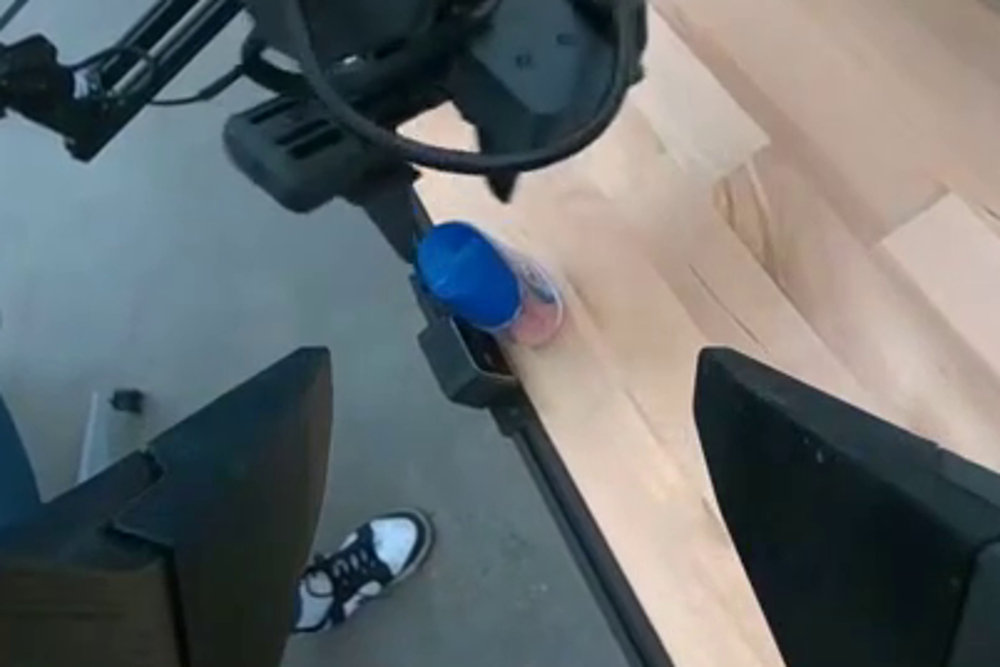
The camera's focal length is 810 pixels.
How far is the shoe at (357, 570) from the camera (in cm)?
133.7
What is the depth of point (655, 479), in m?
0.424
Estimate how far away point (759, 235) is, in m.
0.432
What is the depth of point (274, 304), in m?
1.729
